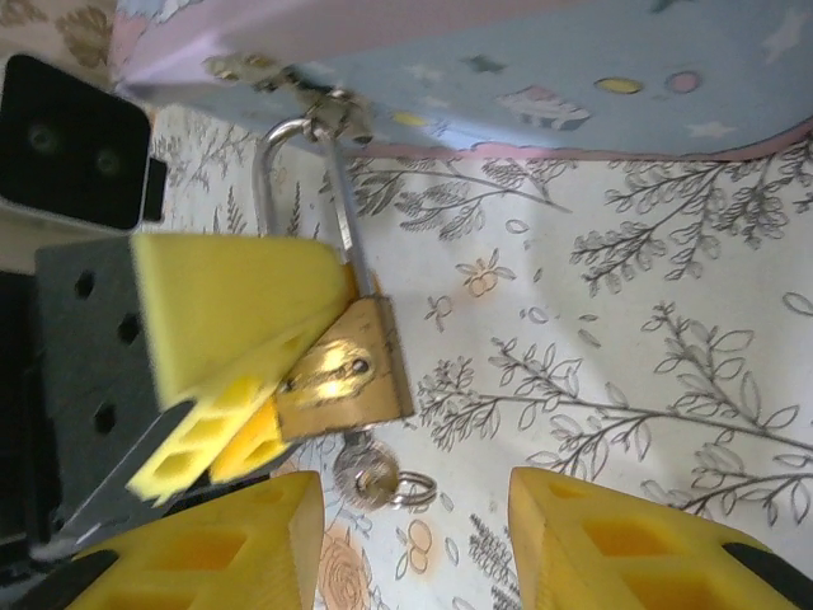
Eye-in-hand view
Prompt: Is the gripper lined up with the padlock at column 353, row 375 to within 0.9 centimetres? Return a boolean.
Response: False

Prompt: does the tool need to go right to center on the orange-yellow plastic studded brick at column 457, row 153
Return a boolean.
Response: Not in frame.

